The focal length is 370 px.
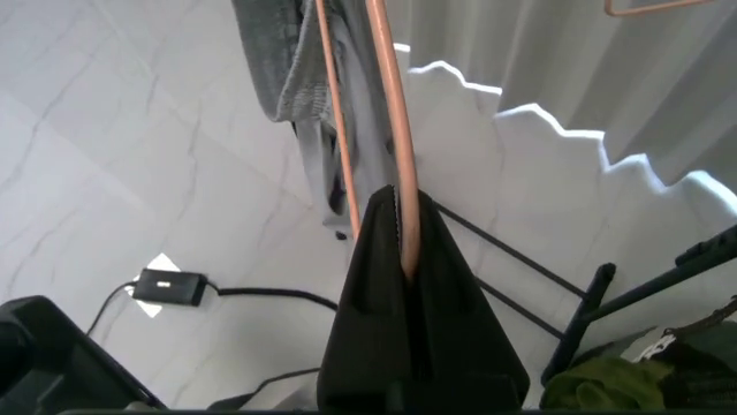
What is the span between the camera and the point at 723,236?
0.556 metres

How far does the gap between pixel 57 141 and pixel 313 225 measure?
1257 millimetres

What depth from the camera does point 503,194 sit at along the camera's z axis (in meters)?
1.258

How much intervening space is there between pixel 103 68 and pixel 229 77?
0.698 meters

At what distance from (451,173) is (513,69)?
40.8 cm

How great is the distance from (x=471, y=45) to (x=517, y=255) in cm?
77.4

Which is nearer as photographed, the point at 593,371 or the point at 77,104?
the point at 593,371

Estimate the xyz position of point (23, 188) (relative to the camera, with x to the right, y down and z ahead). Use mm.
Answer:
(-1387, -78, 1475)

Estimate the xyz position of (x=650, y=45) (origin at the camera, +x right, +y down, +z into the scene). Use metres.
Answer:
(0.758, -0.435, 0.982)

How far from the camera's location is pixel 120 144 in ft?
5.089

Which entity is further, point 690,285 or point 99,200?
point 99,200

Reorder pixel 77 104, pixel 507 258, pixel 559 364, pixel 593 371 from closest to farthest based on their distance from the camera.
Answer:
pixel 593 371, pixel 559 364, pixel 507 258, pixel 77 104

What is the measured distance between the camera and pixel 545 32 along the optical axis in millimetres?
1132

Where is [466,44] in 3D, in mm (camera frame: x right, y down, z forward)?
(370, -605, 1369)

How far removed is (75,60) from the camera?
72.86 inches

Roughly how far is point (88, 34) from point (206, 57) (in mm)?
781

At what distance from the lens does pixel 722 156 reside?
1.063 metres

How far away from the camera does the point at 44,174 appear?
1505 millimetres

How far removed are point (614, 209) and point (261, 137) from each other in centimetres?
129.2

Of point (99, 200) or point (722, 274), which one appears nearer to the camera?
point (722, 274)

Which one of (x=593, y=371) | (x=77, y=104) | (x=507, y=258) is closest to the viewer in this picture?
(x=593, y=371)

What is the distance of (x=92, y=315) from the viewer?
1191mm

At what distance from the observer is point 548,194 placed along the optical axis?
124.1 centimetres
